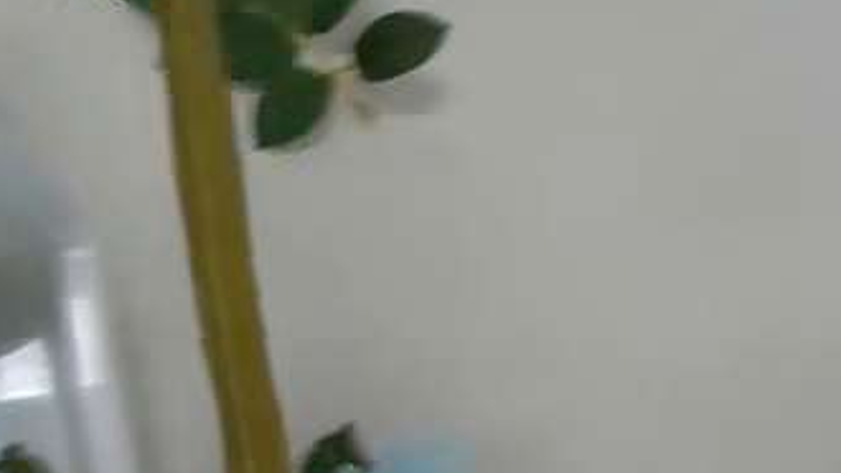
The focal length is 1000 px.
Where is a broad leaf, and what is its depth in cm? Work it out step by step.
Pixel: (402, 41)
Opposite edges: (358, 63), (440, 22)
Span in the image = sqrt((440 - 358)^2 + (63 - 22)^2) = 92 px
True span: about 4.0 cm
Depth = focal length * true span / span in the image = 1000 * 4.0 / 92 = 43.5 cm
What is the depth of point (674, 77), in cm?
51.3
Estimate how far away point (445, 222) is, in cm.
43.5
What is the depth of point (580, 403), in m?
0.424
